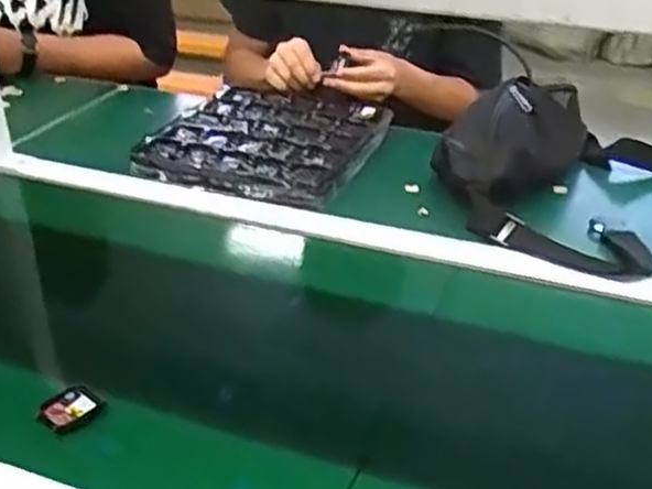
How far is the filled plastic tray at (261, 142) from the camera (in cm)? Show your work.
Edges: (145, 135), (357, 173)
Physical span ≈ 28.5 cm
Span in the image = sqrt((357 - 145)^2 + (173 - 135)^2) = 215 px
Focal length ≈ 810 px
Depth = focal length * physical span / span in the image = 810 * 28.5 / 215 = 107.4 cm
